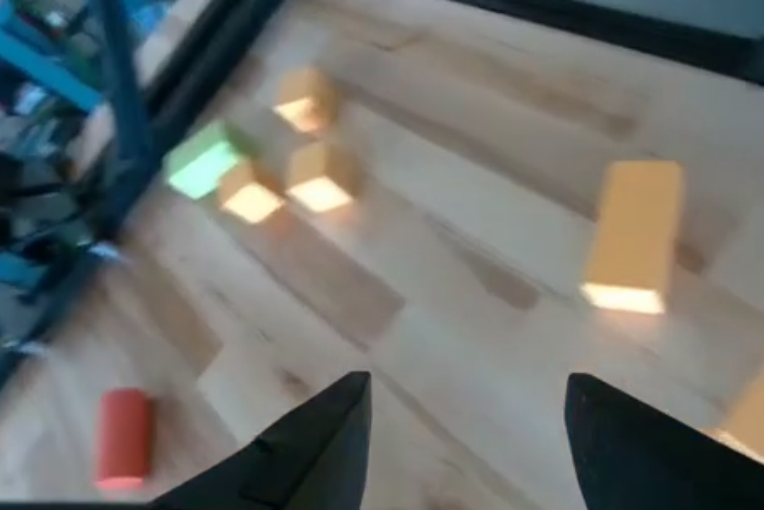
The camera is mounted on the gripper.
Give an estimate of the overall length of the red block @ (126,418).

About 0.065 meters.

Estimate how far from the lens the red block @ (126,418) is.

About 0.360 meters from the camera.

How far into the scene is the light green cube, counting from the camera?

0.412 meters.

